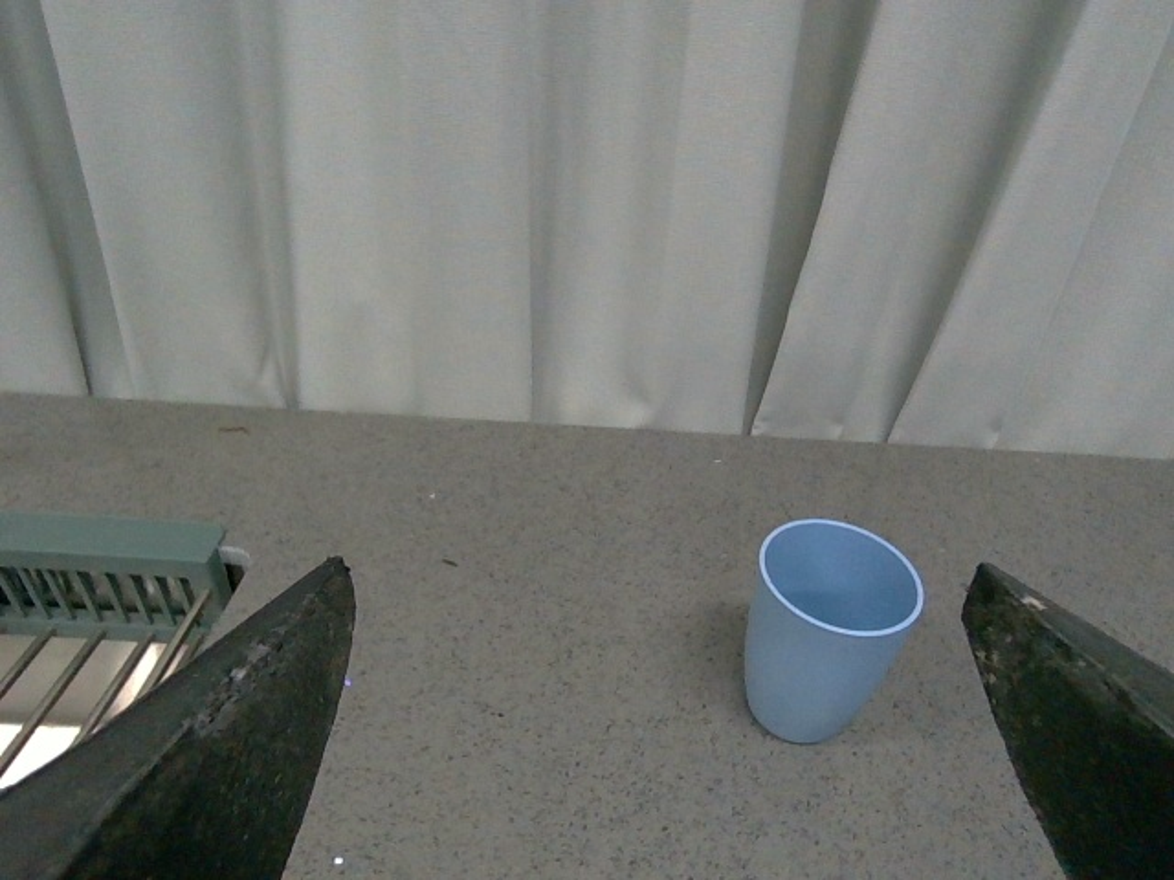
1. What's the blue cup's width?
The blue cup measures 2.9 inches across.
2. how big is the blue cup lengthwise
End to end, the blue cup spans about 4.7 inches.
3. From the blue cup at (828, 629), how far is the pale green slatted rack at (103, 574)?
The real-world distance between the blue cup and the pale green slatted rack is approximately 17.7 inches.
